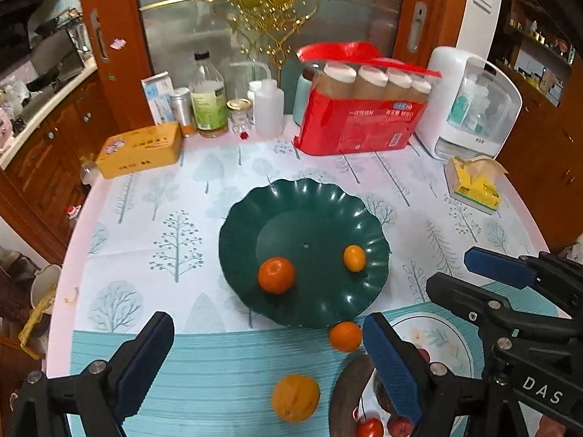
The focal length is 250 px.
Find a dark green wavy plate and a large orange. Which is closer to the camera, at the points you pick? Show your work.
Dark green wavy plate: at (304, 221), depth ~ 38.3 cm
Large orange: at (277, 273), depth ~ 30.0 cm
Compare the depths: 30.0 < 38.3
Closer to the camera: large orange
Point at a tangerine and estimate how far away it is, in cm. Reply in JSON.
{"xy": [345, 336], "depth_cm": 26.2}
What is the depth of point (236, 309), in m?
0.316
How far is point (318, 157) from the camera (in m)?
0.478
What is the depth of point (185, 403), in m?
0.250
